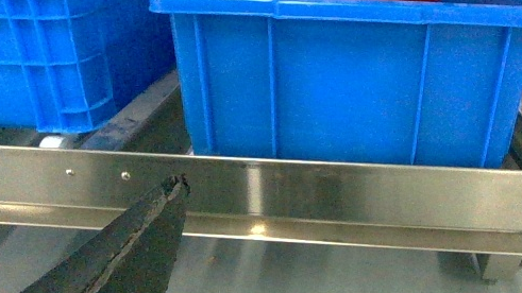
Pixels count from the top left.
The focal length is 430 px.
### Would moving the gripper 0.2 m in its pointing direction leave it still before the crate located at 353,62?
Yes

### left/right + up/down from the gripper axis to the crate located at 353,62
Right 0.019 m, down 0.097 m

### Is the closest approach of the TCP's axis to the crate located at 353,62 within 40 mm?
No

